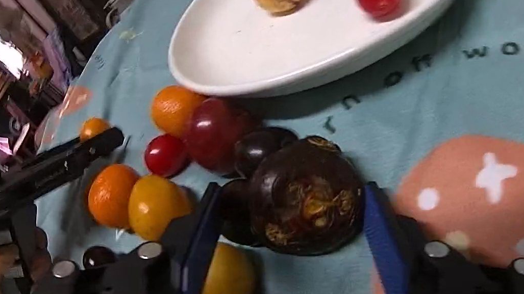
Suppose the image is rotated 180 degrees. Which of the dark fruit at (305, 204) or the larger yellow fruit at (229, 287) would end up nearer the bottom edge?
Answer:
The dark fruit
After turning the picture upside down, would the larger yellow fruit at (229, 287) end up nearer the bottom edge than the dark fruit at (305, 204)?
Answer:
No
